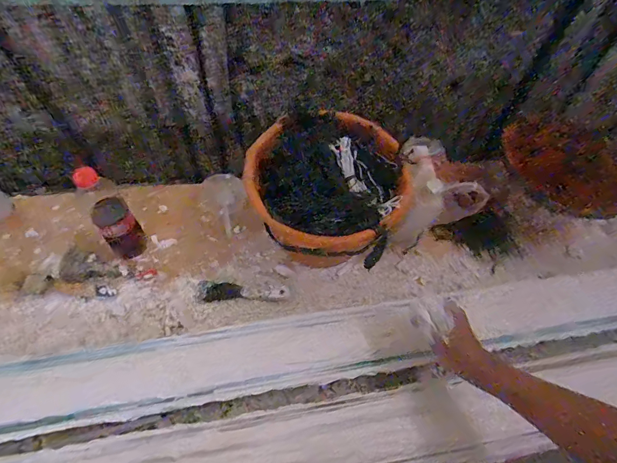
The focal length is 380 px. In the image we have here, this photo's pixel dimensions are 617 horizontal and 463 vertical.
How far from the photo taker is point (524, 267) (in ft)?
2.537

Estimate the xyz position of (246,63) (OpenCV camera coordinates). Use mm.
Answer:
(-173, -467, 1047)

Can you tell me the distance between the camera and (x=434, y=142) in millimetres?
687

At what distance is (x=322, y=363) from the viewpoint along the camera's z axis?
627mm

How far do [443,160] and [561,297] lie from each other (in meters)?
0.371

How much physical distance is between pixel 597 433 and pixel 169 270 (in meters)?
0.701

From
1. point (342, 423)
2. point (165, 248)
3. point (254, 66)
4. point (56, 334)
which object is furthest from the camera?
point (254, 66)

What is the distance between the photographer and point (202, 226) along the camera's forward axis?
2.595 feet

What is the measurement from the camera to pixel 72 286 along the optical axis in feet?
2.231

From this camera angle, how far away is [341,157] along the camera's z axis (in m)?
0.656

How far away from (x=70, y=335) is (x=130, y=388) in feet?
0.499

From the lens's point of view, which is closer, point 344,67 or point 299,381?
point 299,381

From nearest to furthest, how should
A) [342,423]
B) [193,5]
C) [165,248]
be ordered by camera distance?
[342,423], [165,248], [193,5]

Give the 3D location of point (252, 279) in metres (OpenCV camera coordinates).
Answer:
(-0.108, 0.093, 0.729)

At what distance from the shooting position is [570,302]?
2.450 feet

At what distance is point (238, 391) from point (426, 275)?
1.388 ft

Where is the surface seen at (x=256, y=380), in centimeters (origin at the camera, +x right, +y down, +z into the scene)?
(-8.5, 24.1, 61.0)

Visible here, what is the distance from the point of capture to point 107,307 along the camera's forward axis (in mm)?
683

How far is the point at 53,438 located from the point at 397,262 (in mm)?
649

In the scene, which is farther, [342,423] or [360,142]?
[360,142]

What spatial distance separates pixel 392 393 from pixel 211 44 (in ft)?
3.110

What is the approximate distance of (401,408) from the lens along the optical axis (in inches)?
22.98

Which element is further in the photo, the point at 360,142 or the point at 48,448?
the point at 360,142
